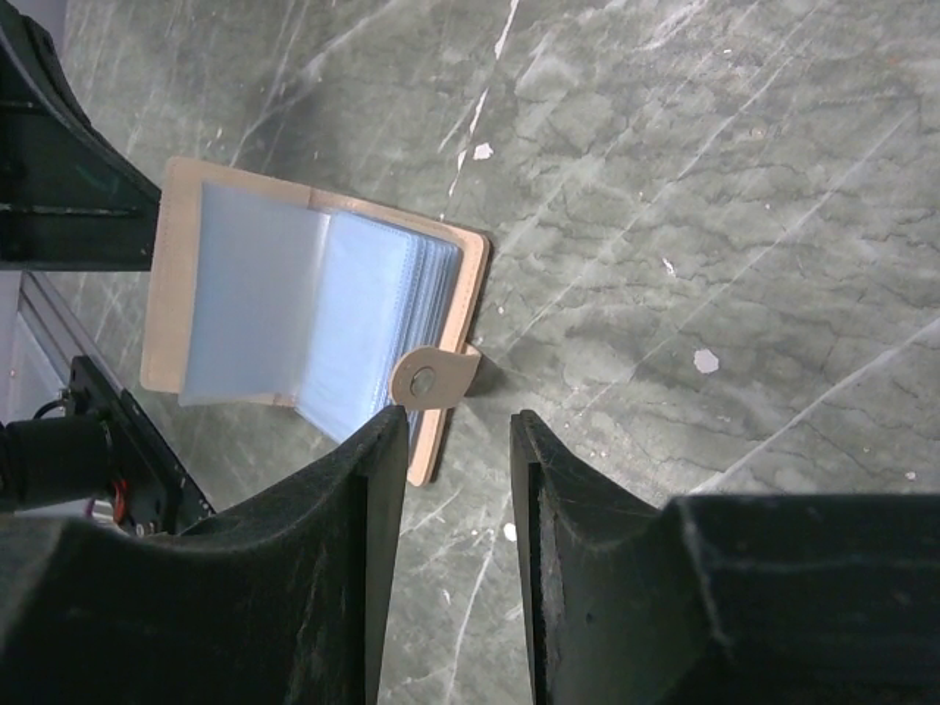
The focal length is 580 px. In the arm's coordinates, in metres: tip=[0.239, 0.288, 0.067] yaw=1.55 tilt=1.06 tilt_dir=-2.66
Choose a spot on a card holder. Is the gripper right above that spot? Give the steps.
Card holder: pixel (262, 316)
Going straight down, the gripper lands at: (582, 397)
Offset right in the picture ≈ -0.139 m
Offset up in the picture ≈ 0.029 m
Picture right, in the arm's axes = (cos(yaw), sin(yaw)) = (cos(1.55), sin(1.55)) = (0.021, 1.000)
Picture up, in the arm's axes = (-sin(yaw), cos(yaw)) = (-1.000, 0.021)
Move = offset right × picture right + offset up × picture up = -0.139 × (0.021, 1.000) + 0.029 × (-1.000, 0.021) = (-0.032, -0.138) m
Target = tip + move = (0.239, 0.288) + (-0.032, -0.138) = (0.207, 0.150) m
Length of the move = √((-0.032)² + (-0.138)²) = 0.142 m
Lined up (within 0.02 m)? 0.142 ≥ 0.02, so no
